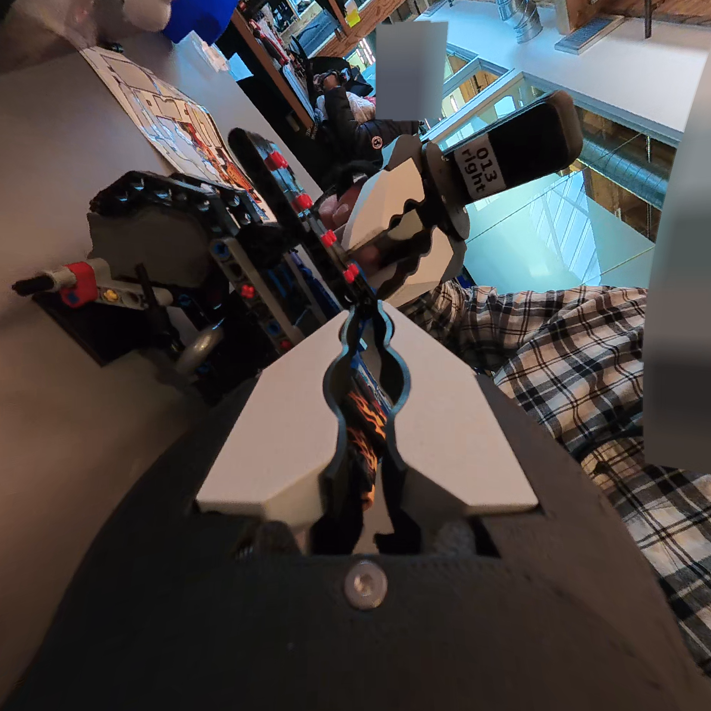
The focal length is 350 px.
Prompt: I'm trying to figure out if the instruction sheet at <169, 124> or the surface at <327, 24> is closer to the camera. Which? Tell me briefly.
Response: The instruction sheet at <169, 124> is closest.

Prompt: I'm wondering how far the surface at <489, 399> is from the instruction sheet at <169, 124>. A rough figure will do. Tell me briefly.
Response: Best guess: 310 millimeters.

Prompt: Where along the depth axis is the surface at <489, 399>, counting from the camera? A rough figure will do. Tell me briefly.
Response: That's 86 millimeters.

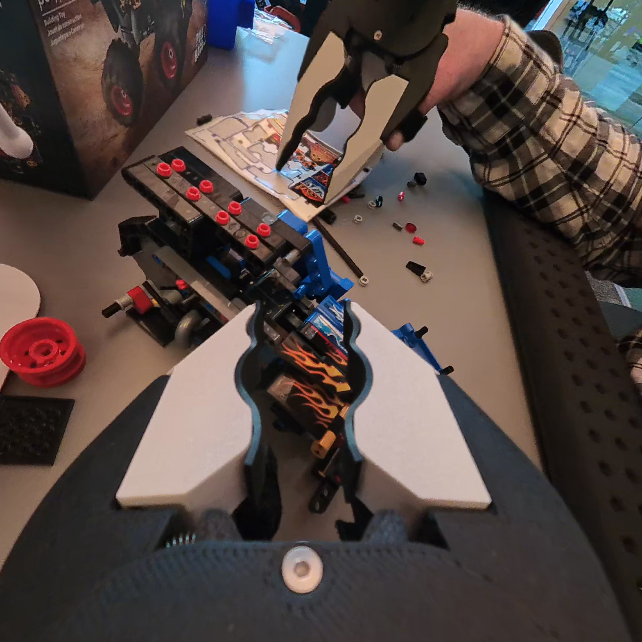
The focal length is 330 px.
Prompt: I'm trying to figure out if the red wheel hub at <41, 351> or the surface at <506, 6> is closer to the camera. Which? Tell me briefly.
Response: The red wheel hub at <41, 351> is closest.

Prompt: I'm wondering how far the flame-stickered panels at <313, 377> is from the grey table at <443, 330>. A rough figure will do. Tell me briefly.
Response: Best guess: 168 millimeters.

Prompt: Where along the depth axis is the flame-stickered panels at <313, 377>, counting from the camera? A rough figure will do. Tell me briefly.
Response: That's 144 millimeters.

